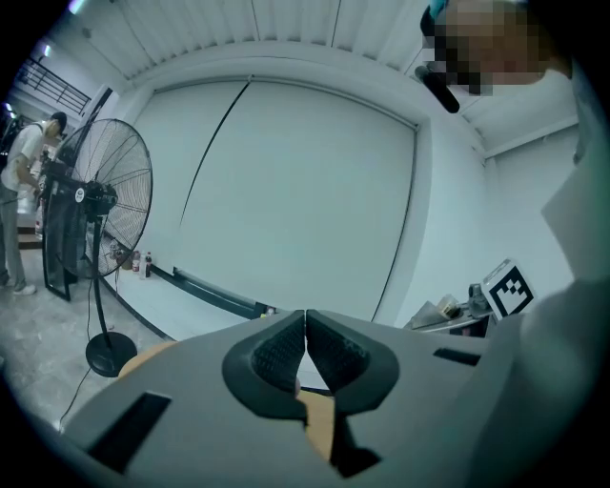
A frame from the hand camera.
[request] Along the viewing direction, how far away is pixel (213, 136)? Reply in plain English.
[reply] The camera sees pixel (213, 136) at a depth of 965 mm.
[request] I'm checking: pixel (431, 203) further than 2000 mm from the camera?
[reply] no
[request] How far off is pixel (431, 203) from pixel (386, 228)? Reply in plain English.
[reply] The estimated distance from pixel (431, 203) to pixel (386, 228) is 388 mm.
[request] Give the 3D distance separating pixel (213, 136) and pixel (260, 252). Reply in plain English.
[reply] Pixel (213, 136) and pixel (260, 252) are 1100 mm apart.
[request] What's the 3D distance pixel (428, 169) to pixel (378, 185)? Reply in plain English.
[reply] The real-world distance between pixel (428, 169) and pixel (378, 185) is approximately 454 mm.
